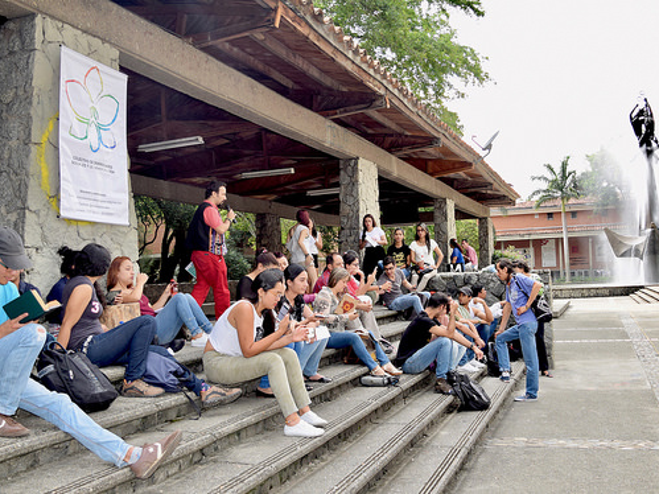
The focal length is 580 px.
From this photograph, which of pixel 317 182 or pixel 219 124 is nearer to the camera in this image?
pixel 219 124

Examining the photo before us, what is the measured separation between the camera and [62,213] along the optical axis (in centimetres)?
439

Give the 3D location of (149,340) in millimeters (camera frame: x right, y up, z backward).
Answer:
(-1206, -626, -3877)

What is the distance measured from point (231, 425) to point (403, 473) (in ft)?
4.26

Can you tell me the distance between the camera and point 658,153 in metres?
29.5

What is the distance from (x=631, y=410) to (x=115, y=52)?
6.15 m

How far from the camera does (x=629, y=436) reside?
5.05 meters

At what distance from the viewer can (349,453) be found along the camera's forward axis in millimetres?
4015

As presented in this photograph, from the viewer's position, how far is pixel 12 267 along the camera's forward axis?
3.02 metres

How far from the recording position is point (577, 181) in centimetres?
4488

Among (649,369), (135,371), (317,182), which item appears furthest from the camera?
(317,182)

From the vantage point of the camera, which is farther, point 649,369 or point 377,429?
point 649,369

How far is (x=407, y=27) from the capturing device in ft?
53.1

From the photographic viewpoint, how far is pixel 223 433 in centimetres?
349

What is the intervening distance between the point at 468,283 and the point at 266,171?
14.8 ft

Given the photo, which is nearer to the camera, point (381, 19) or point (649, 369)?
point (649, 369)

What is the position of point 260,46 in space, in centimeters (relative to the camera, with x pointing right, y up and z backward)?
(-80, 232, -669)

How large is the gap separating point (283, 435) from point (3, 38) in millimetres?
3617

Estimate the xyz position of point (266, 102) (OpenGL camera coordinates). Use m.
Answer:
(-0.81, 1.85, -7.36)

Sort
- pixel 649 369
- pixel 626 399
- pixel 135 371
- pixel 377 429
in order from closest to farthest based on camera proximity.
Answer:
pixel 135 371
pixel 377 429
pixel 626 399
pixel 649 369

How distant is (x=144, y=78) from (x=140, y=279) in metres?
3.64

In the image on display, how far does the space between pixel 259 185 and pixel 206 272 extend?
8495mm

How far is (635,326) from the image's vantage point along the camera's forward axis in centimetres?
1322
